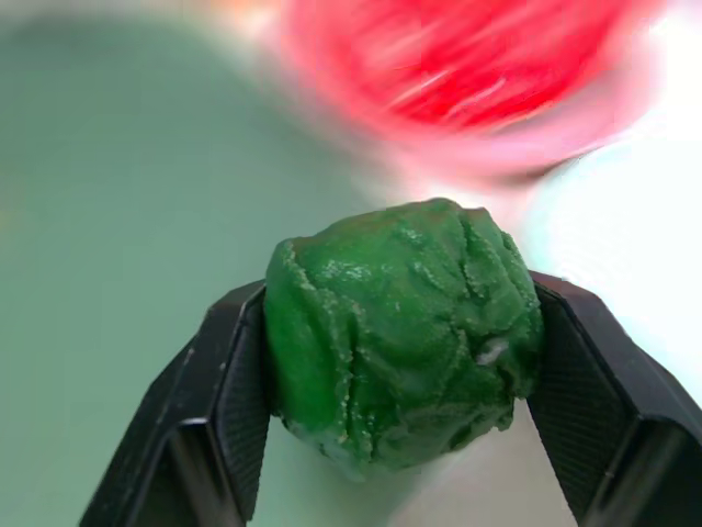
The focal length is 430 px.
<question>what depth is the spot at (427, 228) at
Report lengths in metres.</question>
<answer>0.077m</answer>
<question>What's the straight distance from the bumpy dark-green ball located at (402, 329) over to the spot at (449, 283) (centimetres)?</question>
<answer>1.1cm</answer>
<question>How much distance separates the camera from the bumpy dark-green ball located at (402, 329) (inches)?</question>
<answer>2.7in</answer>
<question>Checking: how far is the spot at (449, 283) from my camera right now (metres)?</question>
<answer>0.072m</answer>
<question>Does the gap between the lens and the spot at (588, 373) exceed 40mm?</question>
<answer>yep</answer>
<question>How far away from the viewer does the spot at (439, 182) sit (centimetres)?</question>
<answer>19.8cm</answer>
